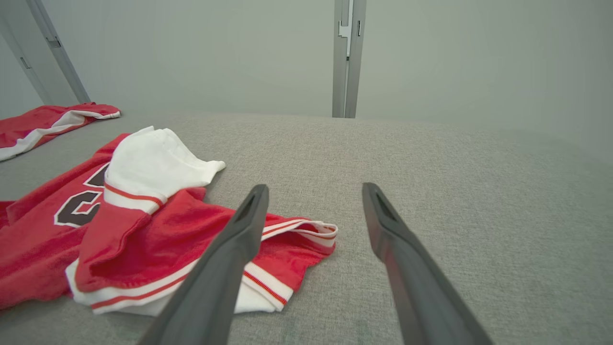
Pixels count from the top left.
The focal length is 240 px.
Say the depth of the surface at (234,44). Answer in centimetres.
68.8 cm.

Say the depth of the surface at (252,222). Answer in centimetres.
8.4 cm.

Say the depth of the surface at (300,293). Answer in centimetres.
17.4 cm.

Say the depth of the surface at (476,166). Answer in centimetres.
29.5 cm.

